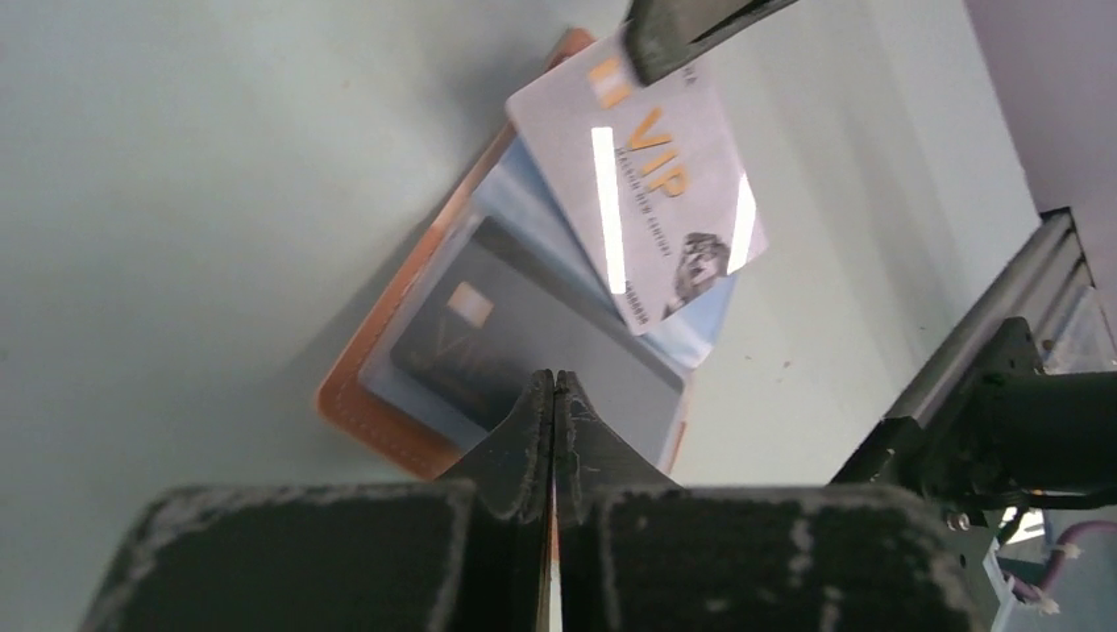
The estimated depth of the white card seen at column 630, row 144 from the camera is 16 centimetres.
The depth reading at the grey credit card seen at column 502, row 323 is 16 centimetres.
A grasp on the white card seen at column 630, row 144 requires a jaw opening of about 5 centimetres.
